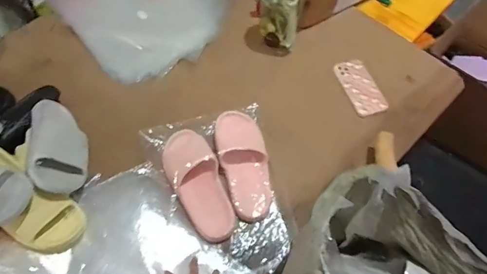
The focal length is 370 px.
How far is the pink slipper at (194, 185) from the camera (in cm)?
78.6
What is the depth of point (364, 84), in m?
0.934
